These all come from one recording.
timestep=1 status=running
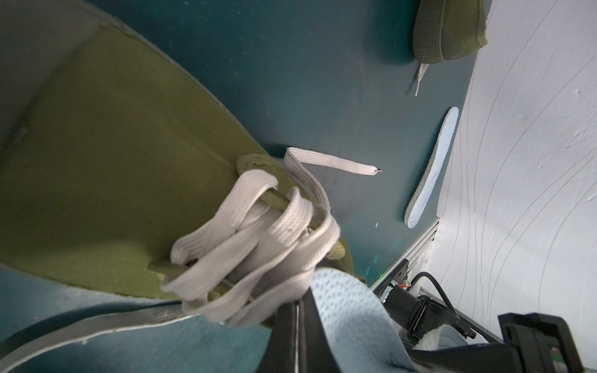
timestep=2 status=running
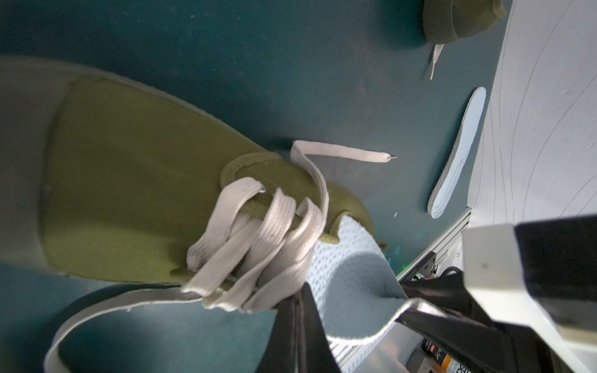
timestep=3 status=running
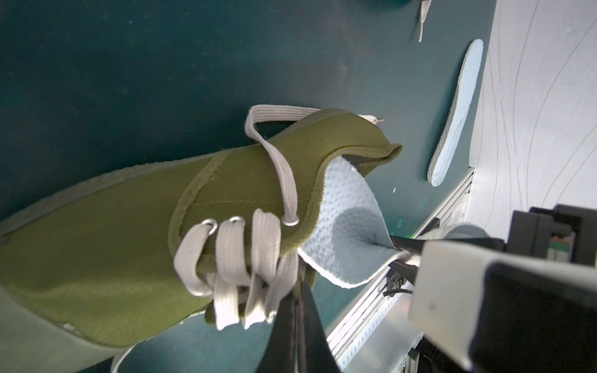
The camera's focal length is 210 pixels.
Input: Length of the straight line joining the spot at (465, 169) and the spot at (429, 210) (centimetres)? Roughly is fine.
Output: 17 cm
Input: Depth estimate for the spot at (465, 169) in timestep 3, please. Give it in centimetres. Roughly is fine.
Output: 52 cm
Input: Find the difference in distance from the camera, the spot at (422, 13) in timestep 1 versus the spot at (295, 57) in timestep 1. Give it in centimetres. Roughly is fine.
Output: 7 cm
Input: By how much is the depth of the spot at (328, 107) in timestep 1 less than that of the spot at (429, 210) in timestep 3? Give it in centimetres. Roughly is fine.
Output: 26 cm
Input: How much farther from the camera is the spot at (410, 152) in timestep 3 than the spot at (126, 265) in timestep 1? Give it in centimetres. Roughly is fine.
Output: 21 cm
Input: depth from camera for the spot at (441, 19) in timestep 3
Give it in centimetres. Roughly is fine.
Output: 28 cm
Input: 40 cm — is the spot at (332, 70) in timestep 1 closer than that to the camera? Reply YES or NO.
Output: YES
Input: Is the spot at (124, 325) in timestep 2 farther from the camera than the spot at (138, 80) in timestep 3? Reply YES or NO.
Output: YES
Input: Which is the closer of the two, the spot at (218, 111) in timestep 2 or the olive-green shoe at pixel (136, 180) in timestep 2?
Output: the olive-green shoe at pixel (136, 180) in timestep 2
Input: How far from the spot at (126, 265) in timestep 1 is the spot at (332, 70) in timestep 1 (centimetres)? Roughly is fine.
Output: 19 cm
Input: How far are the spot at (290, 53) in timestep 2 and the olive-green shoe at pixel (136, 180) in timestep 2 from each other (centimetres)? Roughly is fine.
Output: 13 cm
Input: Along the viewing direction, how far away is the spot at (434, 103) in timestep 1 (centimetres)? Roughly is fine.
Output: 35 cm
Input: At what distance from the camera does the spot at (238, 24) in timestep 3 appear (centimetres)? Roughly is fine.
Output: 14 cm
